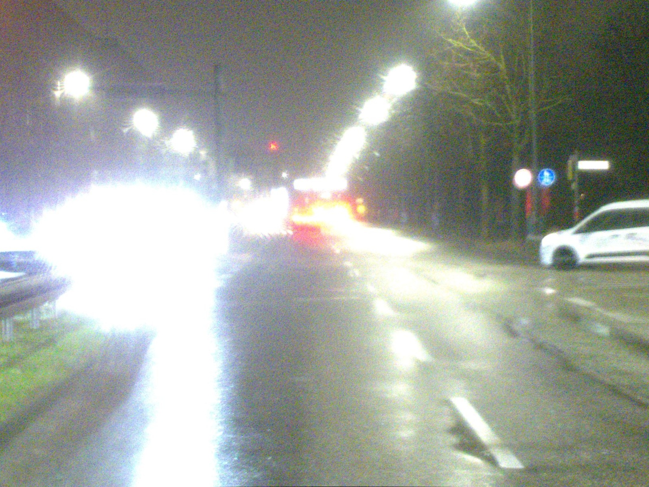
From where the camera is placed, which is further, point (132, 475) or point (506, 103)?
point (506, 103)

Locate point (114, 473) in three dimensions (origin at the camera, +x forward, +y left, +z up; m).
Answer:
(8.34, 1.25, -1.37)

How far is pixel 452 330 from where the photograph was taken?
57.6ft

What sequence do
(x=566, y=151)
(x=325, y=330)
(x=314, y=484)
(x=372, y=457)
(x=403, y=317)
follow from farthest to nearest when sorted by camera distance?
(x=566, y=151)
(x=403, y=317)
(x=325, y=330)
(x=372, y=457)
(x=314, y=484)

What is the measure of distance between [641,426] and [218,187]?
3263 centimetres

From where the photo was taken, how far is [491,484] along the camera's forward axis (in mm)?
8051

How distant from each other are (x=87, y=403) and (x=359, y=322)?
8.42 metres

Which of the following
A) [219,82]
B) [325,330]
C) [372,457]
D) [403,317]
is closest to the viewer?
[372,457]

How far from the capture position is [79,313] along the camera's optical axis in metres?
17.3

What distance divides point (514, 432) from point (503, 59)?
49.1 meters

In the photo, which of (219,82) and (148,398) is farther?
(219,82)

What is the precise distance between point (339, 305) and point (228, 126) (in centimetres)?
2090

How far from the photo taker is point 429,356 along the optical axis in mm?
14896

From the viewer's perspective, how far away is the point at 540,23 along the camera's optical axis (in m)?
54.4

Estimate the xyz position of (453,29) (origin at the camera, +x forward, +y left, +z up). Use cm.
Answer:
(5786, -537, 884)

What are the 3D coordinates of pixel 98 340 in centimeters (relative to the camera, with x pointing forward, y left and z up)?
(1437, 234, -100)

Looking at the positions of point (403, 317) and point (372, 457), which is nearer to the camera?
point (372, 457)

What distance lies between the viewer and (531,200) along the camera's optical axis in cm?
5284

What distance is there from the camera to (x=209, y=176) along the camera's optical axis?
138ft

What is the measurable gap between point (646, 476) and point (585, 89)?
153 feet

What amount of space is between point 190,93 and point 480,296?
911 inches

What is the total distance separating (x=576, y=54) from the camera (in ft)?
191

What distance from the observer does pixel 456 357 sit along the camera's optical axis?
14.9m
